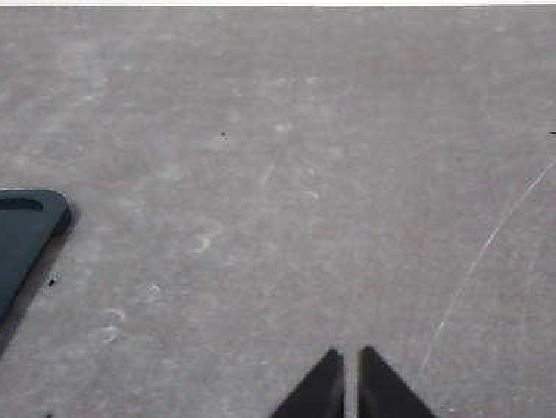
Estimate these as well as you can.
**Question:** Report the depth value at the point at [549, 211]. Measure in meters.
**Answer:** around 0.353 m

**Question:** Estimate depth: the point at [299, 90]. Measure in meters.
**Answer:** around 0.506 m

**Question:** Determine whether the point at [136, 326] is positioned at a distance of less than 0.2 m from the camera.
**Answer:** no

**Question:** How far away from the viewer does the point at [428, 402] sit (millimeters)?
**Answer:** around 252 mm

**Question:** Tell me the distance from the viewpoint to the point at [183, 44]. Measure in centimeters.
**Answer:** around 59.8 cm

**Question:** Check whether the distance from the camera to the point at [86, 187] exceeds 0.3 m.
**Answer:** yes

